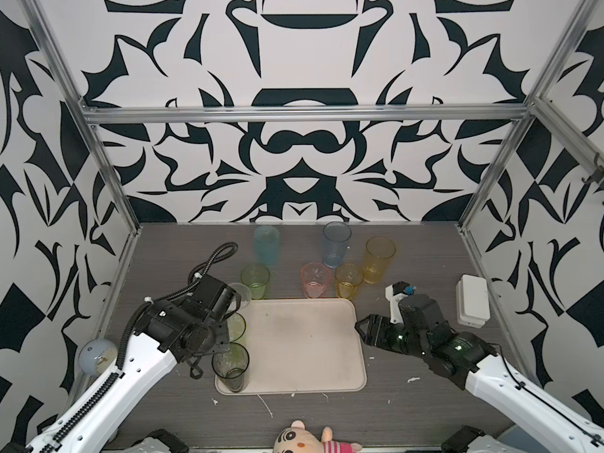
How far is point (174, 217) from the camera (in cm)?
126.9
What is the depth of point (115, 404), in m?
0.426
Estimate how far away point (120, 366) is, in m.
0.448
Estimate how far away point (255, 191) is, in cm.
118.1
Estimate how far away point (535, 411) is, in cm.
47.3
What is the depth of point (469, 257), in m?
1.193
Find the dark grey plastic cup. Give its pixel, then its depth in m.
(231, 366), 0.875 m
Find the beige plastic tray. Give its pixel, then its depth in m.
(296, 347), 0.948 m
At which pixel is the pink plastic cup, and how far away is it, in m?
(315, 277), 0.987 m
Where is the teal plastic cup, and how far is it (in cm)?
(266, 236), 110.1 cm
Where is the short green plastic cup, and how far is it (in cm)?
(256, 277), 104.6 cm
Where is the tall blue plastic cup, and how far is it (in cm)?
(337, 234), 103.0 cm
